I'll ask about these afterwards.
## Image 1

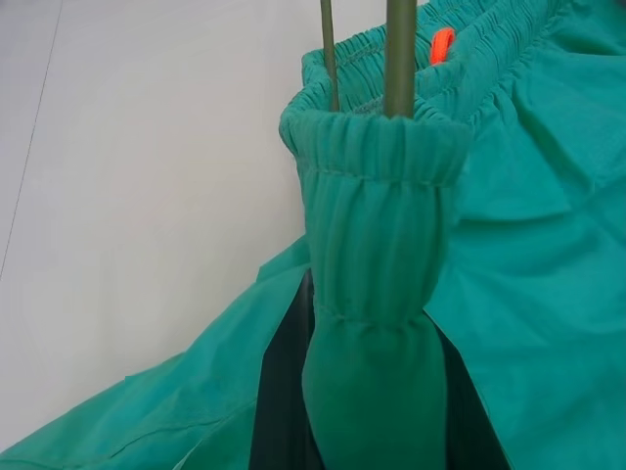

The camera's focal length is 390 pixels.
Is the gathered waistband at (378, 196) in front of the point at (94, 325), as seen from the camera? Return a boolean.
true
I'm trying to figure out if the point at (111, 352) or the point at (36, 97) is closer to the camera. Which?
the point at (111, 352)
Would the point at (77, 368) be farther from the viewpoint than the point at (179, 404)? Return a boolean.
true
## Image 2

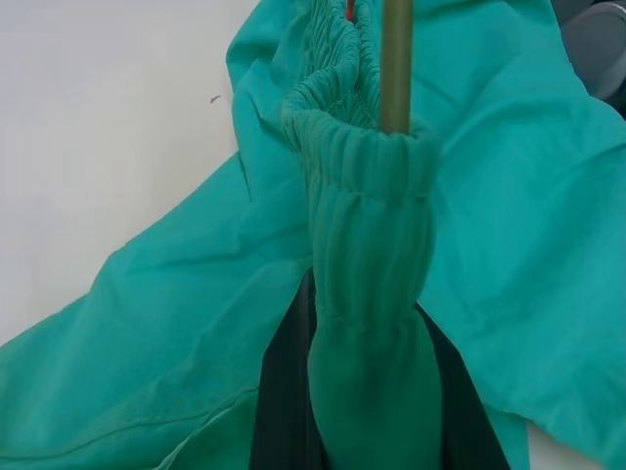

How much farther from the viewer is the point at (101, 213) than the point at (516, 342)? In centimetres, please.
approximately 6.3cm
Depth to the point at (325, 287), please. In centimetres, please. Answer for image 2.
approximately 6.2cm
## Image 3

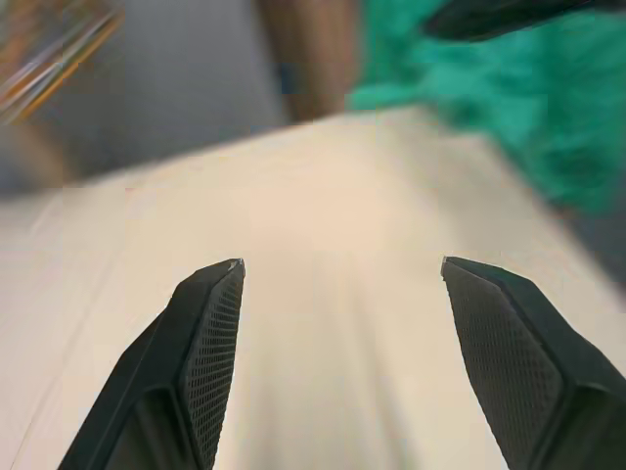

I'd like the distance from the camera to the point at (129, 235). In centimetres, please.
approximately 42.7cm
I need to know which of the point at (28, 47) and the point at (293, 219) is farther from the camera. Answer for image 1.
the point at (28, 47)
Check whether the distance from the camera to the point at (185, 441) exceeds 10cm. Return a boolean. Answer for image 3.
false
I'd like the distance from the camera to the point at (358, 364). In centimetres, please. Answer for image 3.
approximately 23.4cm
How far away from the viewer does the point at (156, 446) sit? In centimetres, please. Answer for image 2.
approximately 11.7cm
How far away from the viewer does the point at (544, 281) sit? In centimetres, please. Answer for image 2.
approximately 13.3cm
